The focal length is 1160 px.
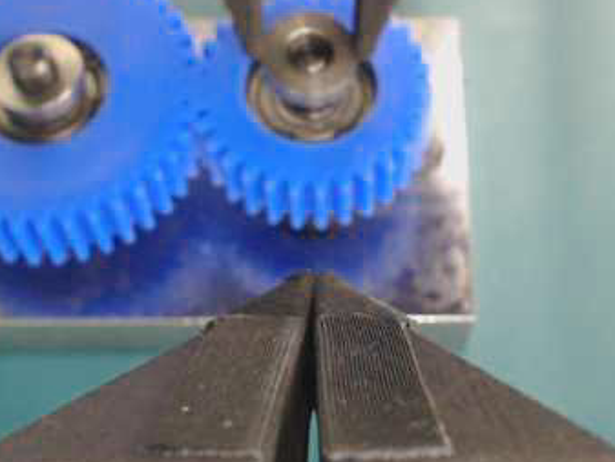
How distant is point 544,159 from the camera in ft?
1.052

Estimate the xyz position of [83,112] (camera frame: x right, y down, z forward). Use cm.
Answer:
(-5.3, -2.8, 27.8)

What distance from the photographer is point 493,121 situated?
12.86 inches

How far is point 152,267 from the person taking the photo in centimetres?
29.6

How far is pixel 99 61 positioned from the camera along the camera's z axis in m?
0.284

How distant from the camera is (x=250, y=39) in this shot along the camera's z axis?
262 millimetres

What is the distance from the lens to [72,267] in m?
0.297

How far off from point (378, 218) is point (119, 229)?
0.068 meters

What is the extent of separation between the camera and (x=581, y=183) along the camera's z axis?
31.7cm

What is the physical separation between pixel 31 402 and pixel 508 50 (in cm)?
16.5

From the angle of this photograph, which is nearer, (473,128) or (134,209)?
(134,209)

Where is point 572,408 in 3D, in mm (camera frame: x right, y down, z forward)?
(66, 44, 289)

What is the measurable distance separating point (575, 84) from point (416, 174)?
6.1 centimetres

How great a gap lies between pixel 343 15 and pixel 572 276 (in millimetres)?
91

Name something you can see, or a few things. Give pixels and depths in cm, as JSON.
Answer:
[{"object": "washer", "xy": [307, 52], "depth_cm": 26.5}]

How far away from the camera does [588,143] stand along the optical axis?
323mm
